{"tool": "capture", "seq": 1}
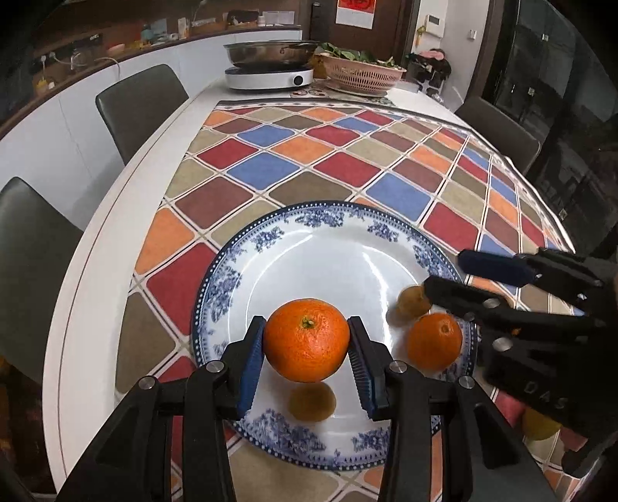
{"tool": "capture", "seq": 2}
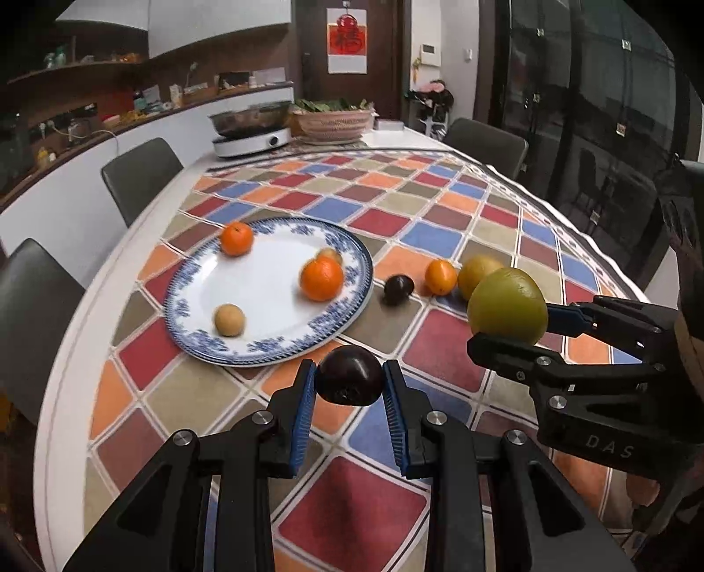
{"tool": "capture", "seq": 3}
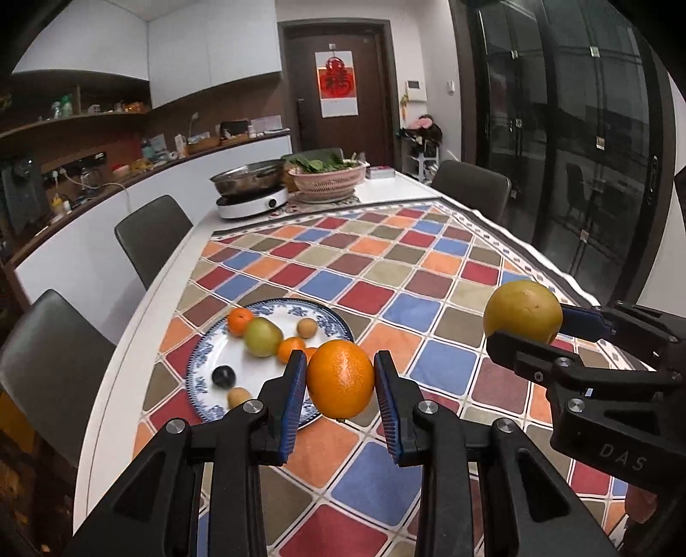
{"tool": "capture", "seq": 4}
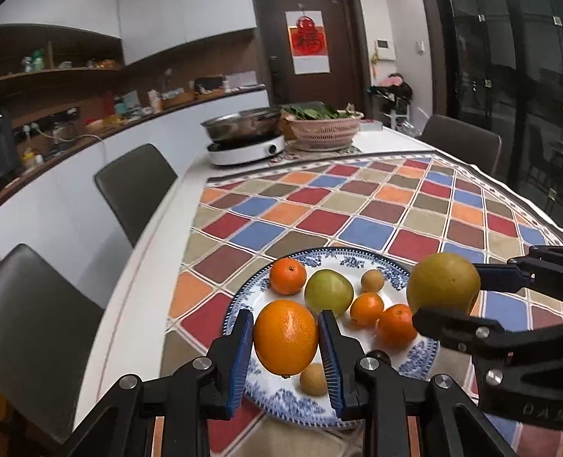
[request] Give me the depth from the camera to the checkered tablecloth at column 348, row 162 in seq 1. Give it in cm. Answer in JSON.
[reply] {"estimate_cm": 29.4}
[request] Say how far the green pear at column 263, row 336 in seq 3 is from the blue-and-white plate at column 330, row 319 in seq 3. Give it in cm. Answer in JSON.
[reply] {"estimate_cm": 9.5}
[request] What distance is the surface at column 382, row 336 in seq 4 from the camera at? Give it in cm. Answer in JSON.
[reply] {"estimate_cm": 19.5}
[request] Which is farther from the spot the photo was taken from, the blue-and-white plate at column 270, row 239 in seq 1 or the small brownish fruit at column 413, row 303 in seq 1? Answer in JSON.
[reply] {"estimate": "blue-and-white plate"}
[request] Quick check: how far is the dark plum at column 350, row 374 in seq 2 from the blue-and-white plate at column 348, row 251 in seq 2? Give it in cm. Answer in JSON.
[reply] {"estimate_cm": 19.8}
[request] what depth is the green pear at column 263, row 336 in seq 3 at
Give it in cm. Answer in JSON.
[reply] {"estimate_cm": 29.5}
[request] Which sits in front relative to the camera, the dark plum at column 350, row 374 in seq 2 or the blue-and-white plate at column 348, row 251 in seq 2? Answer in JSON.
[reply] {"estimate": "dark plum"}
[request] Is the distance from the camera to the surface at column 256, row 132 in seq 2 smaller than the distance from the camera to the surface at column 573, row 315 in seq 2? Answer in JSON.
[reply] {"estimate": false}
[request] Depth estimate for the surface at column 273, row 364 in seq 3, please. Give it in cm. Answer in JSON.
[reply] {"estimate_cm": 30.6}
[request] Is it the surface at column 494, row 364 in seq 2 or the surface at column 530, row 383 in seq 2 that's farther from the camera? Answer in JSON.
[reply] {"estimate": "surface at column 494, row 364 in seq 2"}
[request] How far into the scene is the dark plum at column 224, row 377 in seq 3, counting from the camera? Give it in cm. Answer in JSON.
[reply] {"estimate_cm": 27.0}
